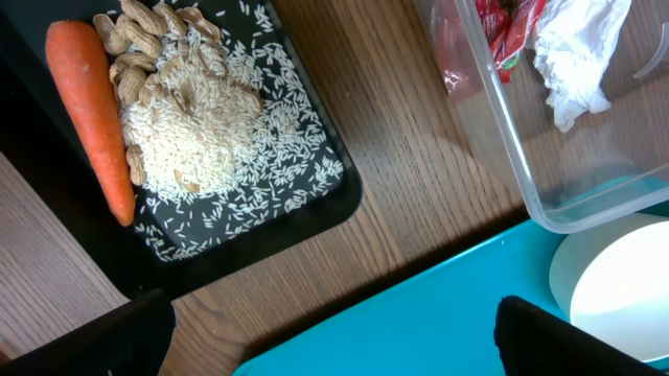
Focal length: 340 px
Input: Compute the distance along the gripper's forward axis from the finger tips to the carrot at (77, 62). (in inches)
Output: 6
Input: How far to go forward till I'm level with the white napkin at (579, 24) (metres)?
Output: 0.16
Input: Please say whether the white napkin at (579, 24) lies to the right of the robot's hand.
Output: yes
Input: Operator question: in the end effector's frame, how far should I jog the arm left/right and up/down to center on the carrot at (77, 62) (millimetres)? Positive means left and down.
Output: 152, -52
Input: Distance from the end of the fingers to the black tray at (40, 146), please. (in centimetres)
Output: 24
